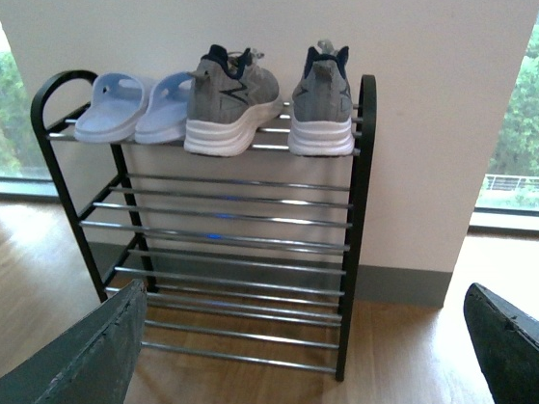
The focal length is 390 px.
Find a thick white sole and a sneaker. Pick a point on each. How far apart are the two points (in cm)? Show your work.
Thick white sole: pixel (317, 137), depth ~ 47.6 cm
Sneaker: pixel (233, 98), depth ~ 48.6 cm
Difference in the image plane ~ 11.7 cm
Depth difference = 48.6 - 47.6 = 1.0 cm
Straight-line distance = sqrt(difference in the image plane**2 + depth difference**2) = sqrt(11.7**2 + 1.0**2) = 11.7 cm
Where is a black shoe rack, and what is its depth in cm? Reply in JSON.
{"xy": [226, 296], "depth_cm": 99.0}
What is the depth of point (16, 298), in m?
0.994
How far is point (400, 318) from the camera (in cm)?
91.4
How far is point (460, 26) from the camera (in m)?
0.563
